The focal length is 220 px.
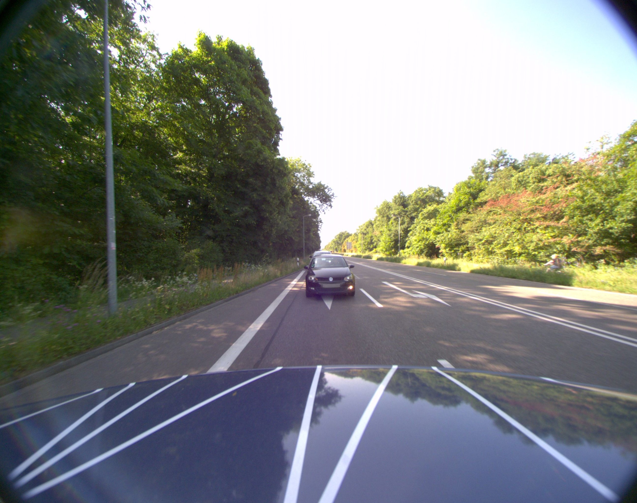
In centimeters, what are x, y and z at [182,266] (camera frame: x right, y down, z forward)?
(-707, 65, 1156)

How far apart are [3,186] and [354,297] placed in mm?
9817

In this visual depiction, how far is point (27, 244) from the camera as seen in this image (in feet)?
19.1

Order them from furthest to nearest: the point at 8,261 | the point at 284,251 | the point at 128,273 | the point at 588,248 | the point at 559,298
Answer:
the point at 284,251 → the point at 588,248 → the point at 128,273 → the point at 559,298 → the point at 8,261

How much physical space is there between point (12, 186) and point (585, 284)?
19.3 m

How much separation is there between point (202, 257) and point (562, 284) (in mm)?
18909

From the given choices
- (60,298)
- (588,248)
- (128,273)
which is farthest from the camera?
(588,248)

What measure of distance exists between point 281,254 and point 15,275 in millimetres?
27860

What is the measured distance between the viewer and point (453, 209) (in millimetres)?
29137

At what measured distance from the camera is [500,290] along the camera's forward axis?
937cm

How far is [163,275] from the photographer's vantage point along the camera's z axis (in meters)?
10.4

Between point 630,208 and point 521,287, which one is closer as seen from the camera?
point 521,287

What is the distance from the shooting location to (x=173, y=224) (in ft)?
36.9

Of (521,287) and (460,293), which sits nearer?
(460,293)

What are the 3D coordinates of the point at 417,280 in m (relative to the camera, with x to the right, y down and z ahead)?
(5.37, 1.45, 12.30)

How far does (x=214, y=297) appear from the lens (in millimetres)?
7202

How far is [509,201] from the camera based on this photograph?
66.6 feet

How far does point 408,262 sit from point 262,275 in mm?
23281

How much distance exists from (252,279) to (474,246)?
2401 centimetres

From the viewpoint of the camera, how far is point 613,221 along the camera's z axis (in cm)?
1351

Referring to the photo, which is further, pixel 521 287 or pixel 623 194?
pixel 623 194

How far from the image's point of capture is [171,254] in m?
10.7

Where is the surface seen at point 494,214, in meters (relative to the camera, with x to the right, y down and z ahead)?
(19.69, -4.40, 25.15)
